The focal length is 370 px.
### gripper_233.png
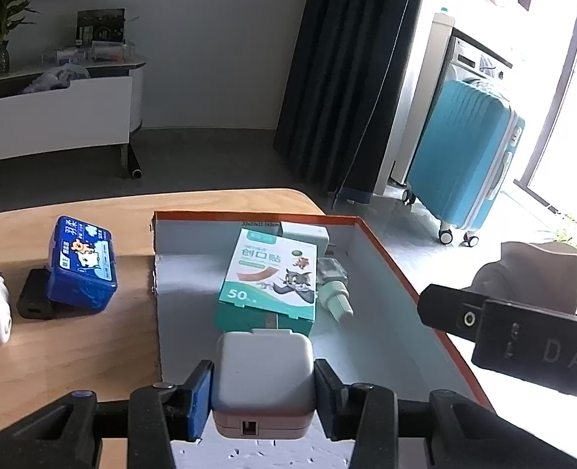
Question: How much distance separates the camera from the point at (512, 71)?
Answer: 63.7 inches

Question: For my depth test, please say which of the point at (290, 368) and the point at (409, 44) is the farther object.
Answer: the point at (409, 44)

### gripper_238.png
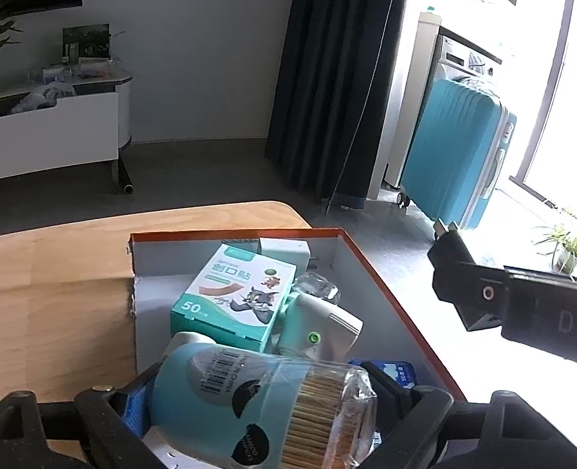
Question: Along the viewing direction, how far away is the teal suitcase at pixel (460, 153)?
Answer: 48.7 inches

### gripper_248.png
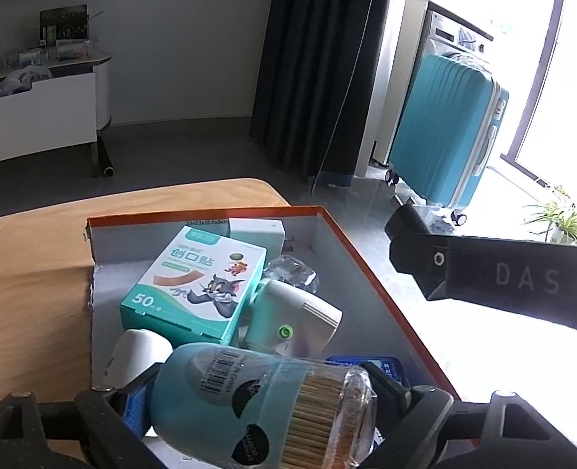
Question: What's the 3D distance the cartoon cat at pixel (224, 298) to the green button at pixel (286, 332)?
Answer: 1.7 inches

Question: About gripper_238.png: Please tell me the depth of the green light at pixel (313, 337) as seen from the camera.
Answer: 10.3 inches

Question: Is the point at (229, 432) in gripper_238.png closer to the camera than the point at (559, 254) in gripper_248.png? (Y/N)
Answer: N

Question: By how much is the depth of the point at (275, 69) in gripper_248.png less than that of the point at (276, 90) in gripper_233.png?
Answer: 9.2 inches

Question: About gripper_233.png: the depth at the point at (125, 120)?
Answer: 41.4 inches

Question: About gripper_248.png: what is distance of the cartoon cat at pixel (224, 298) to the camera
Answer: 8.7 inches

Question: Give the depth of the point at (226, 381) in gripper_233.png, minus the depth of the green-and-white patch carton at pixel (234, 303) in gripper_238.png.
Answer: -5.4 inches

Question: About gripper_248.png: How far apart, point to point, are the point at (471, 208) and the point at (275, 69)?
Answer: 41.2 inches

